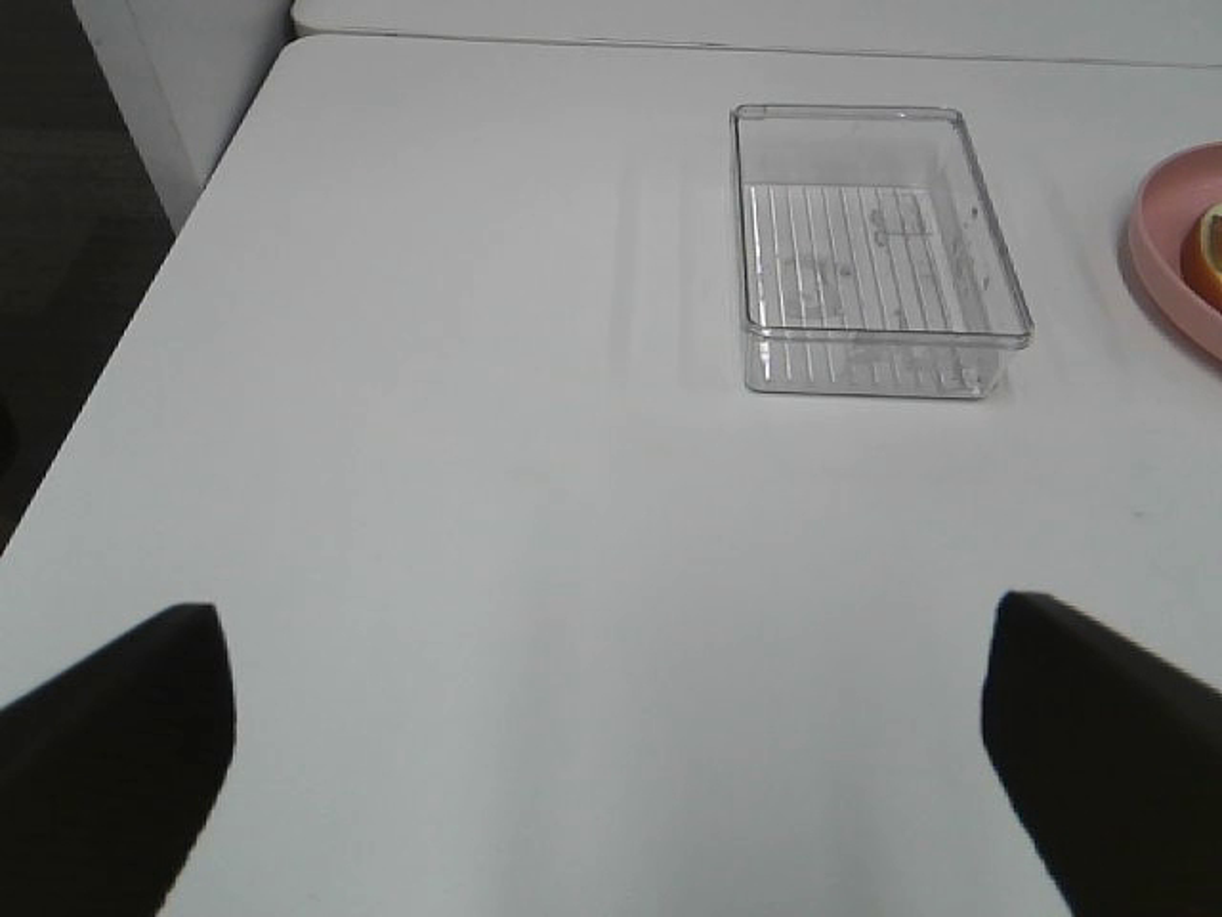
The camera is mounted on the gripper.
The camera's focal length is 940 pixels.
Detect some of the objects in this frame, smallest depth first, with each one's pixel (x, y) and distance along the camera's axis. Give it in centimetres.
1. orange fruit: [1201, 249]; 51.6 cm
2. clear plastic basket: [877, 260]; 54.2 cm
3. pink bowl: [1182, 186]; 56.2 cm

